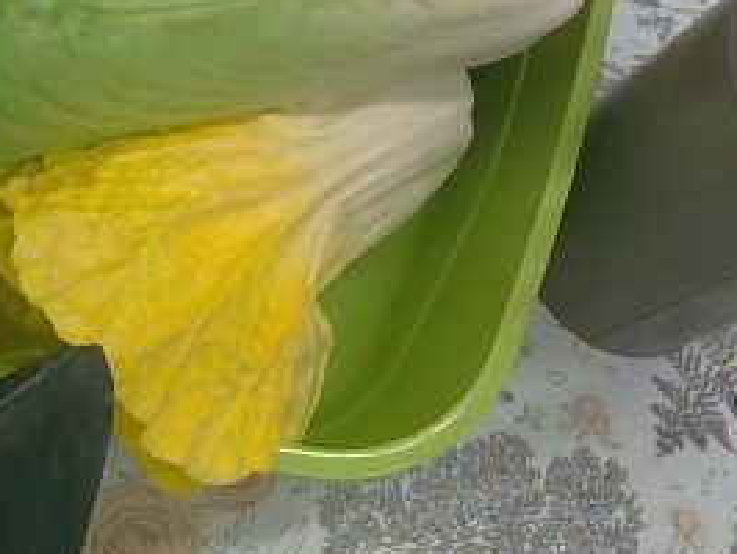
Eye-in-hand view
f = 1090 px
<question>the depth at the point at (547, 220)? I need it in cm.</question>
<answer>Close to 34 centimetres.</answer>
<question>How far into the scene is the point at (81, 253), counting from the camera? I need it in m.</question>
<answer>Around 0.23 metres.</answer>
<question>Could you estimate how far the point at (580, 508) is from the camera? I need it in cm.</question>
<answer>41 centimetres from the camera.</answer>
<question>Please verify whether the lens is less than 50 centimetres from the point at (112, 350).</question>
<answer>Yes</answer>
